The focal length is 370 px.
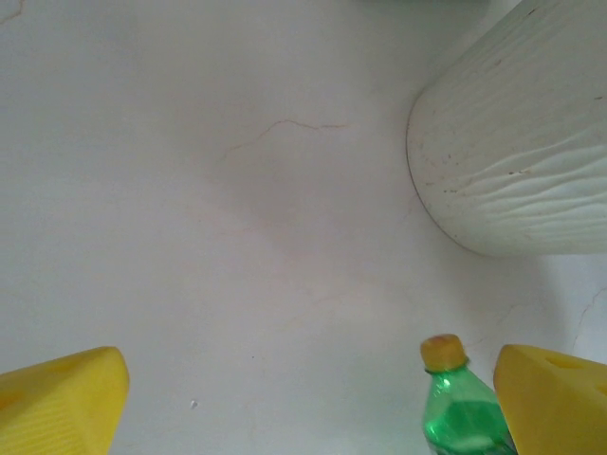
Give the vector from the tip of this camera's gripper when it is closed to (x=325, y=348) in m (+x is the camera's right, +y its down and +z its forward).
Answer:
(0.017, 0.070, 0.229)

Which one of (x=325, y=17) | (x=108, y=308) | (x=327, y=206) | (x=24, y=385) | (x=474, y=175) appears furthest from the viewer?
(x=325, y=17)

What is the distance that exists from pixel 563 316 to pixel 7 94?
0.584m

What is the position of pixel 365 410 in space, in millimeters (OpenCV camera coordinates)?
(54, 162, 326)

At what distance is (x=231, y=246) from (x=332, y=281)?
9.5 centimetres

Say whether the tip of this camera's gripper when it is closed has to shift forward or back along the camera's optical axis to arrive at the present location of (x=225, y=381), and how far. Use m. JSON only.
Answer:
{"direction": "forward", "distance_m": 0.195}

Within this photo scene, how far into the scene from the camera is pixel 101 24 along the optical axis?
299 millimetres

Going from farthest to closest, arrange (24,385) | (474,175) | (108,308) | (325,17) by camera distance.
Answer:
(325,17) → (474,175) → (108,308) → (24,385)

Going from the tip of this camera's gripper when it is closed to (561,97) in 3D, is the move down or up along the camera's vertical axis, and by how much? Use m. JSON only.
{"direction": "up", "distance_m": 0.116}

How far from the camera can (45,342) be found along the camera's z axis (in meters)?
0.252

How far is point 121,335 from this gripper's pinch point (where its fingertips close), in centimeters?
22.5

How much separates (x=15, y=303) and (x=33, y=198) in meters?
0.074

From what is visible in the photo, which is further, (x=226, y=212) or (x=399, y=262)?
(x=399, y=262)

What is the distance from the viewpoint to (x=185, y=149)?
307 millimetres

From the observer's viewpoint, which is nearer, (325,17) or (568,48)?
(568,48)

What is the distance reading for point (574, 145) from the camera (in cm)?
23.1

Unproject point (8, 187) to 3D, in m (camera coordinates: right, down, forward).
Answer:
(-0.207, -0.028, 0.259)

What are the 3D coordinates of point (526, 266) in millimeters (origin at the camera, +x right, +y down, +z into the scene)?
(257, 46, 426)

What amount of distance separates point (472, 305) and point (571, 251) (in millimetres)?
111

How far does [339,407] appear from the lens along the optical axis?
31.8 centimetres

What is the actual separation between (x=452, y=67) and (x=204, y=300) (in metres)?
0.312

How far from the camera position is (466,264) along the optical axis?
0.394m

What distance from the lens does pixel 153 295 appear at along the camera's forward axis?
0.920ft

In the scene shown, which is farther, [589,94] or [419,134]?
[419,134]

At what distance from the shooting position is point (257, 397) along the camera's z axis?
0.295m

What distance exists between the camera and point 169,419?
0.887 feet

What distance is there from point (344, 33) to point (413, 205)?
0.631ft
